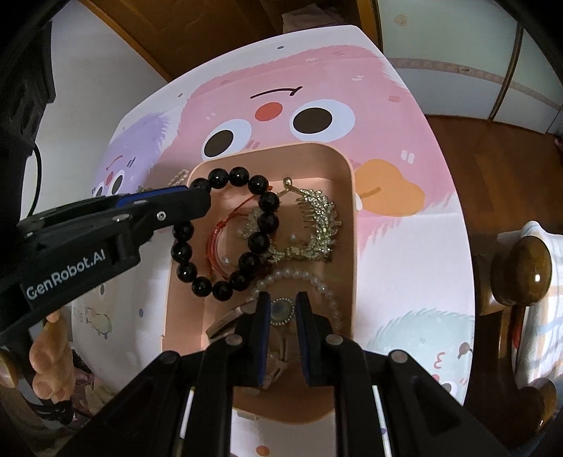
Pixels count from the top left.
**What is the distance between the camera and the spot at pixel x=341, y=218?
Options: 300 millimetres | 41 millimetres | 80 millimetres | 155 millimetres**
155 millimetres

**For this photo, is the spot at pixel x=301, y=374 or the spot at pixel x=115, y=138 closer to the camera?
Options: the spot at pixel x=301, y=374 | the spot at pixel x=115, y=138**
the spot at pixel x=301, y=374

**Judging from the image, how far is the spot at pixel x=341, y=218 from the spot at pixel x=408, y=280?
Options: 220 millimetres | 38 millimetres | 122 millimetres | 68 millimetres**
68 millimetres

**Figure out the depth difference between the spot at pixel x=117, y=283 and the closer spot at pixel x=408, y=280
Options: 67 millimetres | 104 millimetres**
104 millimetres

**Going by depth from the camera, is the spot at pixel x=242, y=91 the nearer one relative to the spot at pixel x=364, y=66?
Options: Yes | No**
No

**How far from the spot at pixel x=364, y=66 is the spot at pixel x=115, y=138?
Options: 1096 millimetres | 322 millimetres | 594 millimetres**
594 millimetres

